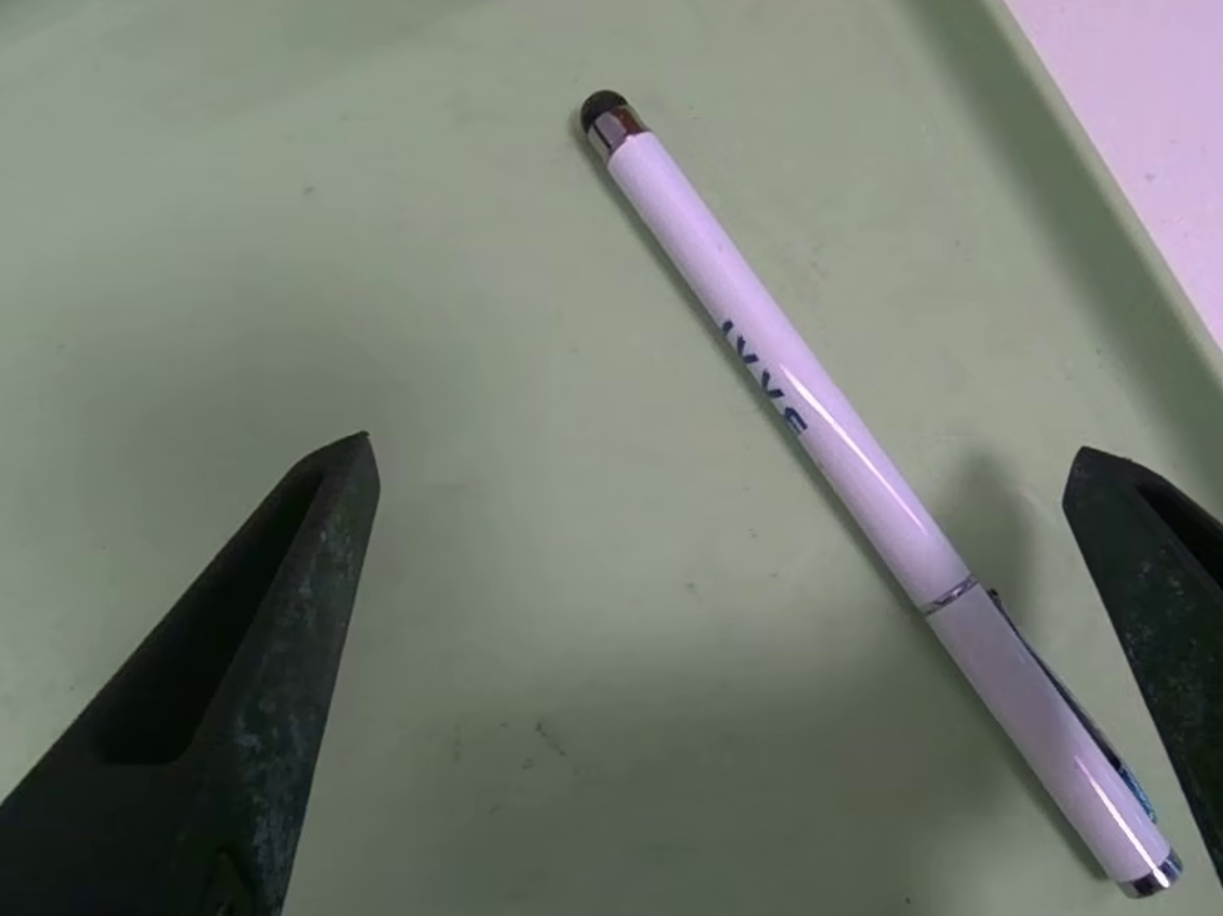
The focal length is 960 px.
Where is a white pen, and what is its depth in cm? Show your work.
Position in the image: (1092, 787)
Edges: (587, 98), (1166, 888)
Span in the image = sqrt((1166 - 587)**2 + (888 - 98)**2) = 979 px
Actual span ~ 13.8 cm
Distance = focal length * actual span / span in the image = 960 * 13.8 / 979 = 13.5 cm
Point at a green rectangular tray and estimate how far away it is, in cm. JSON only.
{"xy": [152, 222], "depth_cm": 15.3}
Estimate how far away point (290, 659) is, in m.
0.092
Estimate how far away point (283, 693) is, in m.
0.089
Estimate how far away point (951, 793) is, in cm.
13.6
